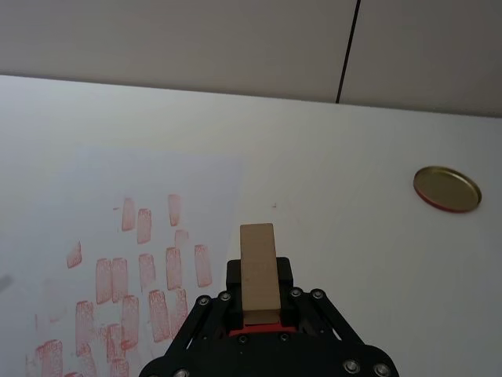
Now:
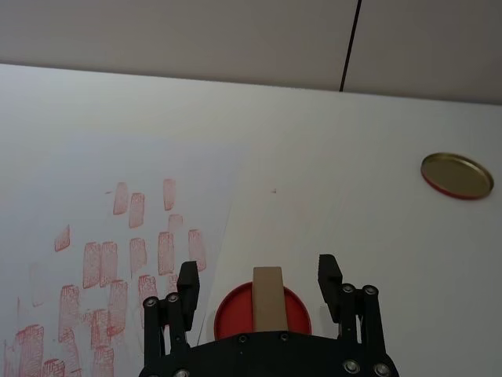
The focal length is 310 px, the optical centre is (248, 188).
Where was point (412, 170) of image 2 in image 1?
[406, 184]
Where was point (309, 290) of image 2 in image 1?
hidden
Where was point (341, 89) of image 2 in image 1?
[337, 101]
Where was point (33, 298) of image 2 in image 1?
[50, 313]
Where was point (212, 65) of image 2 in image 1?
[212, 77]
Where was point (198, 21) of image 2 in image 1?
[198, 36]
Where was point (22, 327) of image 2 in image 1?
[41, 342]
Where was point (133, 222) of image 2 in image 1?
[141, 238]
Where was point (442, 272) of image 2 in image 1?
[433, 284]
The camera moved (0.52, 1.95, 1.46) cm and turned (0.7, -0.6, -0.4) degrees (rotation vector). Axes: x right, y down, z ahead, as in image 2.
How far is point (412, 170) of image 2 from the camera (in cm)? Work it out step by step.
In image 1: (406, 184)
Lens distortion: small
Corrected for the turn = (406, 184) rotated by (-0.7, 0.6, 0.4) degrees = (410, 189)
Parallax in y = 189 − 170 = 19 px
Pixels from centre = 189 − 188 = 1 px
Depth = (focal length × move down − pixels from centre × move ahead) / parallax = (310 × 1.95 − 1 × 1.46) / 19 = (604.5 − 1.46) / 19 = 603.04 / 19 = 31.7 cm
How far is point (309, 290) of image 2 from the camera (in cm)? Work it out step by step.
In image 1: hidden, so can't triangulate
Depth by eye ≈ 23.4 cm
